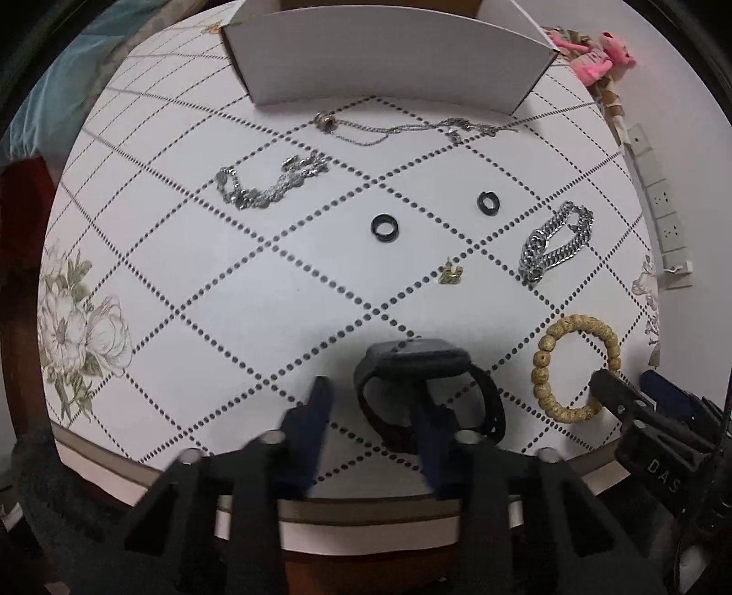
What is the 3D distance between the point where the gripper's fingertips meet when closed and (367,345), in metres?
0.018

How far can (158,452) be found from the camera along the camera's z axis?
12.2cm

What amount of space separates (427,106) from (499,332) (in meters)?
0.146

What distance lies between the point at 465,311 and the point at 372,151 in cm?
10.0

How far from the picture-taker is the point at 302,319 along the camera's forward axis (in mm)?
131

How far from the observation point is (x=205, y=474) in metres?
0.061

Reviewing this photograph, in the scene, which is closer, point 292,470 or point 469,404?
point 292,470

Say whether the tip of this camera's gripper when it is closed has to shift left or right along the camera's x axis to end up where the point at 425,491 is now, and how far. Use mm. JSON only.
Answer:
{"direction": "right", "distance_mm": 31}

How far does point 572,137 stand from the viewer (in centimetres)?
14.8

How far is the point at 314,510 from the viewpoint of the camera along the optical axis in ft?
0.408

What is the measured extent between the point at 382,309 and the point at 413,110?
12.7 centimetres

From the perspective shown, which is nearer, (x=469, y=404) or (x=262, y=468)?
(x=262, y=468)

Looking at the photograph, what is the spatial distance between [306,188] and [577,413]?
0.668 feet

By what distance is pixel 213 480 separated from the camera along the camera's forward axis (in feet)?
0.202

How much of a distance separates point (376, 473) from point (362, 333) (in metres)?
0.073

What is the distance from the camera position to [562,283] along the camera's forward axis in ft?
0.451

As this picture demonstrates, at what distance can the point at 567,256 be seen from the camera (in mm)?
139

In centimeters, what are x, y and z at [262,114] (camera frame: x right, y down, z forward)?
(-6.9, -12.7, 13.9)

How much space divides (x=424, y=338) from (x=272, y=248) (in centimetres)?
8.7

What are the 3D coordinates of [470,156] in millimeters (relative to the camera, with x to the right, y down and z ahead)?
(61, -92, 141)

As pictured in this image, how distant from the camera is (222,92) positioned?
0.461ft

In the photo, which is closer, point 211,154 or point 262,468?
point 262,468

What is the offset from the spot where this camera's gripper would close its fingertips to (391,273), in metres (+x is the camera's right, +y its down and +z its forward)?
(0.011, -0.053, 0.004)

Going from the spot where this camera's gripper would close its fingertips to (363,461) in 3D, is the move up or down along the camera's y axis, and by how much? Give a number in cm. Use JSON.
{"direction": "down", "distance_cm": 4.1}

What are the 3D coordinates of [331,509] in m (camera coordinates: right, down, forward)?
(-0.021, 0.109, 0.125)
